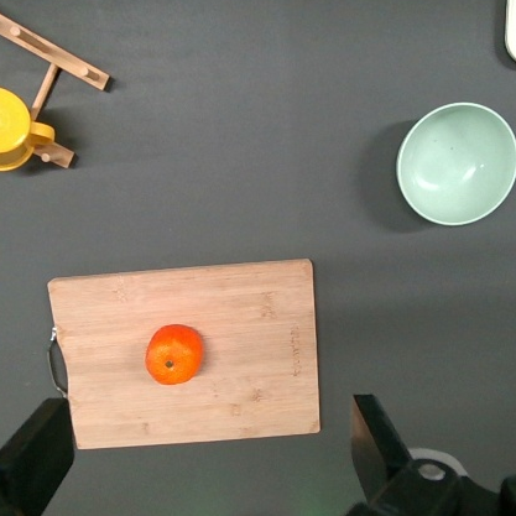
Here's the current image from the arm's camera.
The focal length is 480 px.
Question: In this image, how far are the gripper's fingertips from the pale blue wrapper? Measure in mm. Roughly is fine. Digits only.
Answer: pale blue wrapper not visible

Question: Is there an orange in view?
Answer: yes

